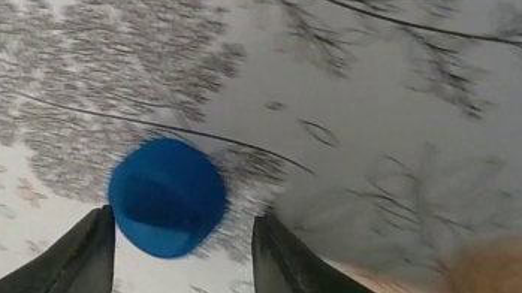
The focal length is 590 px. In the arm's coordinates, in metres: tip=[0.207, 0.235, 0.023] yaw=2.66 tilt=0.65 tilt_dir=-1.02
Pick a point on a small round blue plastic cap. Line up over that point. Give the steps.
Small round blue plastic cap: at (165, 192)
Where the gripper would land: (182, 224)
Gap right in the image ≈ -0.002 m
Gap up in the image ≈ 0.011 m
Image right, in the arm's axes = (cos(yaw), sin(yaw)) = (cos(2.66), sin(2.66)) = (-0.886, 0.463)
Image up, in the arm's axes = (-sin(yaw), cos(yaw)) = (-0.463, -0.886)
Move = gap right · image right + gap up · image up = -0.002 · (-0.886, 0.463) + 0.011 · (-0.463, -0.886) = (-0.003, -0.011) m
Target = tip + move = (0.207, 0.235) + (-0.003, -0.011) = (0.204, 0.224) m
Distance to move = √((-0.003)² + (-0.011)²) = 0.011 m
Lined up already (within 0.02 m)? 0.011 < 0.02, so yes
